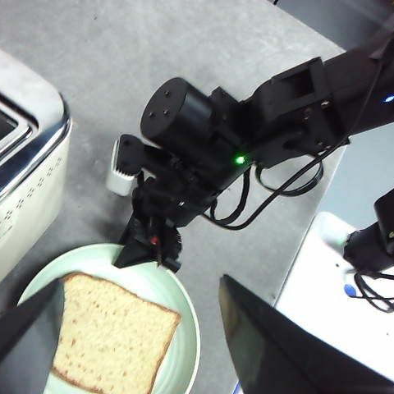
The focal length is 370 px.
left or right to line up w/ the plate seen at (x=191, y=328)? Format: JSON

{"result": "right"}

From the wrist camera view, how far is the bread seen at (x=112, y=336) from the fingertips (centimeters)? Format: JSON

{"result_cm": 31.5}

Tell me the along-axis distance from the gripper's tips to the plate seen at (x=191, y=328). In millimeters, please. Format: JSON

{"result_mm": 250}

